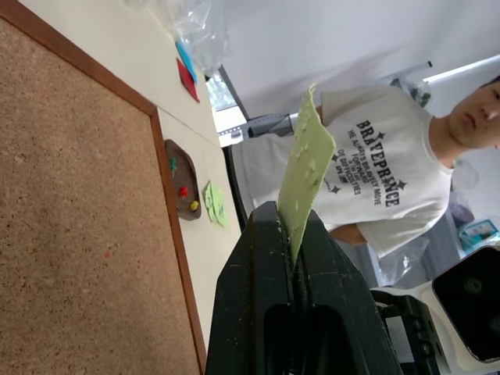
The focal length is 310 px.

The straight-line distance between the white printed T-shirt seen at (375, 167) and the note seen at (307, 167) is nine hundred eleven millimetres.
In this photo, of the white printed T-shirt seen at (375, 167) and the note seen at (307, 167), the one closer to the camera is the note.
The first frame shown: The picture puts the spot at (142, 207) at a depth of two hundred sixty-one millimetres.
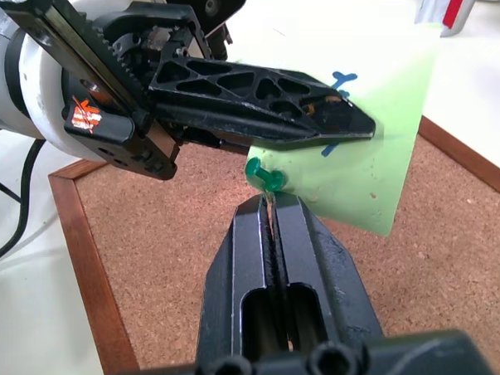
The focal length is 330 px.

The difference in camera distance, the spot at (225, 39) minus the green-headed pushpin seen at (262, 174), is sixty-seven millimetres.
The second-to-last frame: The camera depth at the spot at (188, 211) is three hundred sixty-six millimetres.
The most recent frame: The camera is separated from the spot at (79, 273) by two hundred three millimetres.
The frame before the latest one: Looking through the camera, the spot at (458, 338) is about one hundred forty-eight millimetres away.
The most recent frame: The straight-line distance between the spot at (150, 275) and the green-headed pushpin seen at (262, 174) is one hundred thirty-two millimetres.
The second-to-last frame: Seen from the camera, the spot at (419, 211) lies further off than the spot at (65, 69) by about seven hundred thirty-three millimetres.
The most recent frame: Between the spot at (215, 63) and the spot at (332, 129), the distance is forty-six millimetres.
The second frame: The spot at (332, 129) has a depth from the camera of one hundred ten millimetres.
